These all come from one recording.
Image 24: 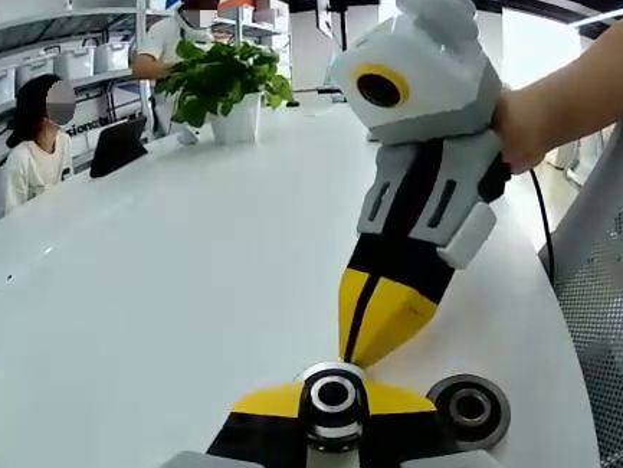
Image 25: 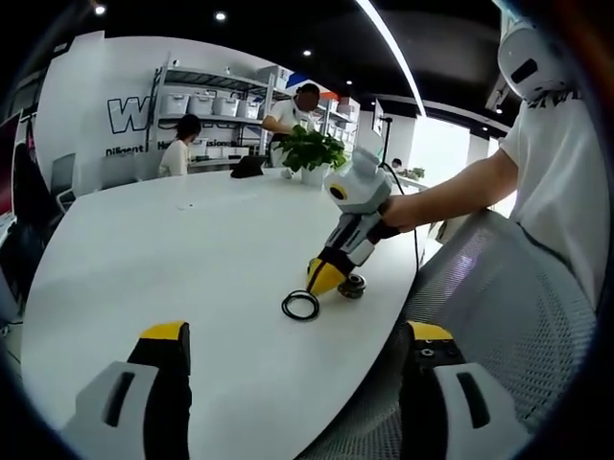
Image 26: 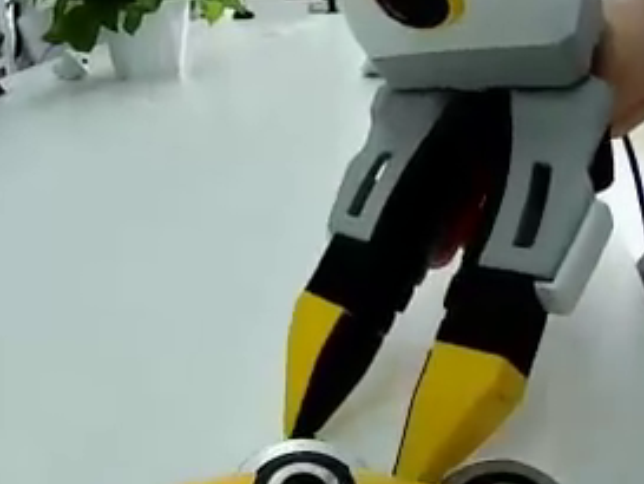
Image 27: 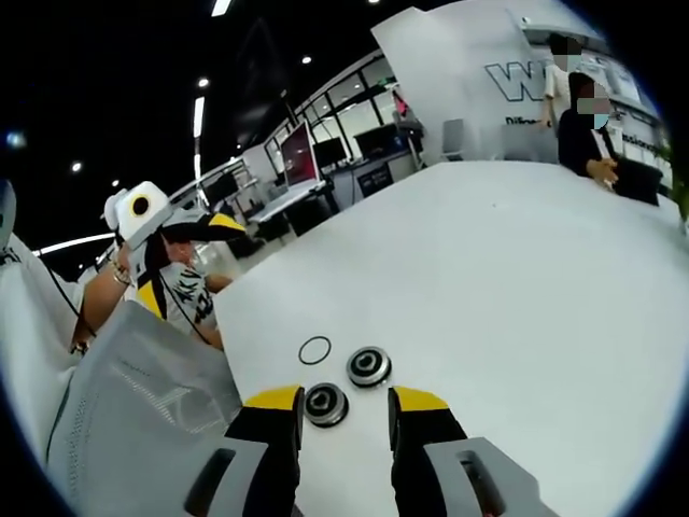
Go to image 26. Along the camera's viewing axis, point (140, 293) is 24 cm out.
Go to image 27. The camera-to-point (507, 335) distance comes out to 17 cm.
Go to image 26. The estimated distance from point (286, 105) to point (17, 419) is 45 cm.
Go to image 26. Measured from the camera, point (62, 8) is 64 cm away.
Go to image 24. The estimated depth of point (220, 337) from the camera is 18 cm.
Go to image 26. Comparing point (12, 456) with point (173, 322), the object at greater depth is point (173, 322).
